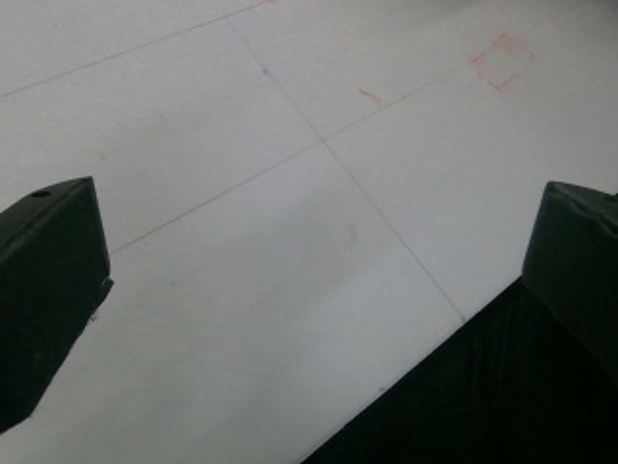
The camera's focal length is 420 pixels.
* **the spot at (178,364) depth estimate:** 157 mm
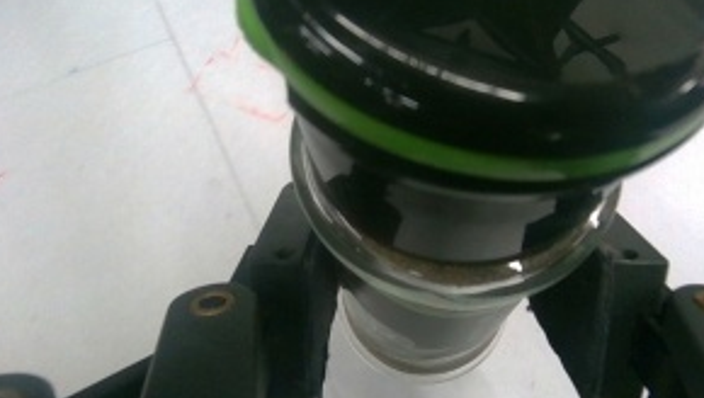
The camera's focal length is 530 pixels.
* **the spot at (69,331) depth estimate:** 174 mm
